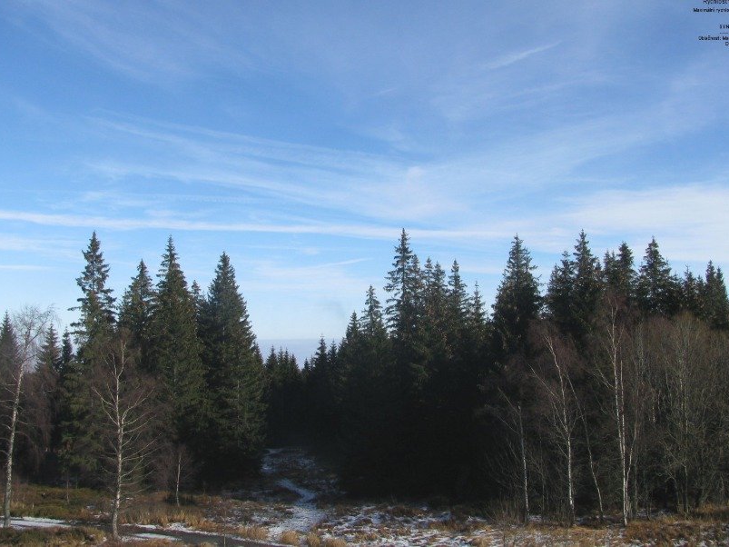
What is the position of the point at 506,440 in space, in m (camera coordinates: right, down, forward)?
(8.35, 9.84, 33.00)

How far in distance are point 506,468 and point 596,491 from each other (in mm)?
5610

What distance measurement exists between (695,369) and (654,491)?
8.39 metres

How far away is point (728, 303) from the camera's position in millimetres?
47484

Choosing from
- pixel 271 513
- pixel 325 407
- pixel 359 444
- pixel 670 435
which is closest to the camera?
pixel 670 435

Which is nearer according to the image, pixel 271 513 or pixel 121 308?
pixel 271 513

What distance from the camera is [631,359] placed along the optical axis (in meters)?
29.4

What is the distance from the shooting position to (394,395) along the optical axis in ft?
151

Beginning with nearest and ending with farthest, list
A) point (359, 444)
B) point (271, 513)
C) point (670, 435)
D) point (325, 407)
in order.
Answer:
point (670, 435), point (271, 513), point (359, 444), point (325, 407)

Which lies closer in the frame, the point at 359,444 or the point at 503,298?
the point at 503,298

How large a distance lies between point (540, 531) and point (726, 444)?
10464 millimetres

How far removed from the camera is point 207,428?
4896cm

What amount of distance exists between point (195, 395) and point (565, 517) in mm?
31533

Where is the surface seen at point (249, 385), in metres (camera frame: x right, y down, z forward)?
(-10.72, 10.45, 52.22)

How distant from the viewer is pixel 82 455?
146ft

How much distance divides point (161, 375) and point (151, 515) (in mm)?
13415

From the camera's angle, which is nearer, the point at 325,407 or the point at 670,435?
the point at 670,435

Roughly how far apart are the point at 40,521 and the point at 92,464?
9.29 m

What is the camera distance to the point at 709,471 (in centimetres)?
2869

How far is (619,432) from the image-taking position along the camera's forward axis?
26.9m

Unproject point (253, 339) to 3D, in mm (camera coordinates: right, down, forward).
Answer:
(-10767, 6420, 54601)

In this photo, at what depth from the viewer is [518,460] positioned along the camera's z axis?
31.9 m

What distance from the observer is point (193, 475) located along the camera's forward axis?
4784cm
